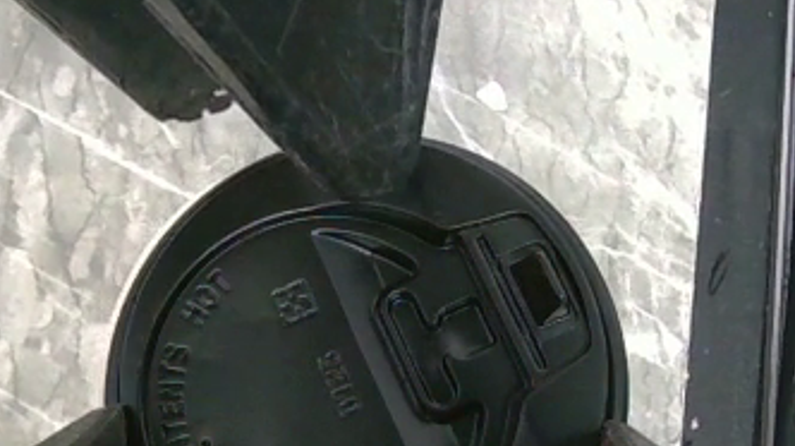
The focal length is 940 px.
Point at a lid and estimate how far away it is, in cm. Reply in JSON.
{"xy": [372, 392], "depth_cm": 14.9}
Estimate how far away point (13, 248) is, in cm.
27.7
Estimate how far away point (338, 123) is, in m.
0.117
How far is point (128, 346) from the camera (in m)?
0.150
